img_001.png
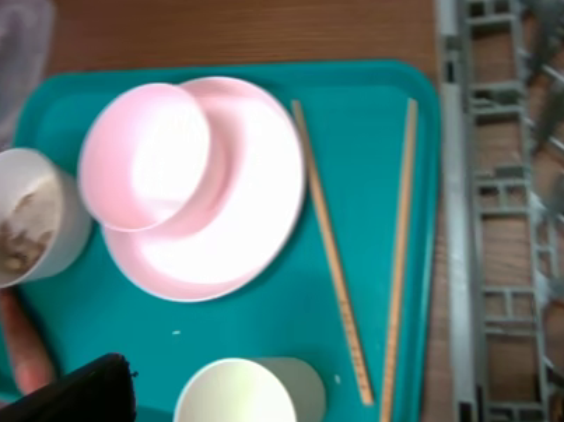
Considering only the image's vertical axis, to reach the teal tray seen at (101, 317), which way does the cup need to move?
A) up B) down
A
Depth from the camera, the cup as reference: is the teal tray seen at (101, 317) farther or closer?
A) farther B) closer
A
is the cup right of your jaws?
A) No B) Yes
A
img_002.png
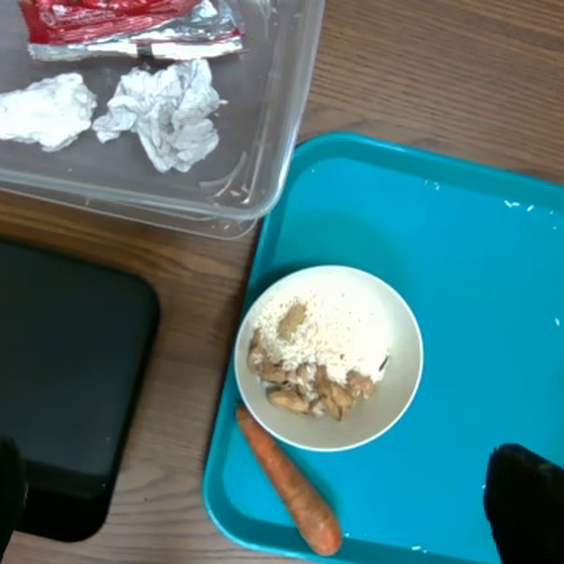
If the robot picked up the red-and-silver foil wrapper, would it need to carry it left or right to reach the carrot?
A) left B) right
B
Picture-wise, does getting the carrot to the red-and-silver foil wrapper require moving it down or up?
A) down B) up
B
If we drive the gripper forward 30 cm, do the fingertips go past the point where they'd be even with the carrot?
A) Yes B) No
A
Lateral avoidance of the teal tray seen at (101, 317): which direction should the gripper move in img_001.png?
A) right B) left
A
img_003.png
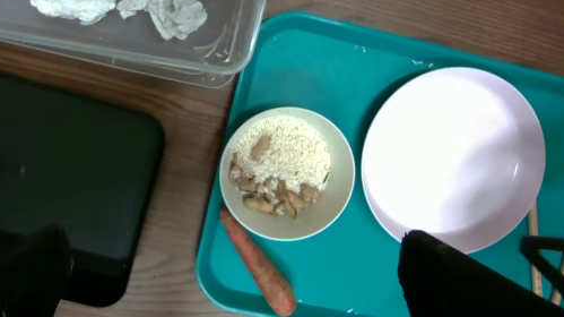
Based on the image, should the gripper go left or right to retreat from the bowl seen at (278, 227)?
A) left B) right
A
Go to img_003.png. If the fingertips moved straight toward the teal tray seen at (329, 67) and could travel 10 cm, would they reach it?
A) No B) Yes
A
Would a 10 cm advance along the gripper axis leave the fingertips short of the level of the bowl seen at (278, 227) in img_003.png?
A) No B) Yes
B
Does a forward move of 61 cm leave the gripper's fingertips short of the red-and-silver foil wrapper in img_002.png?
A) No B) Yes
A
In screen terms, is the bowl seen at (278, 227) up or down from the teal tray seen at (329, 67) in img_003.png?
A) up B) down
B
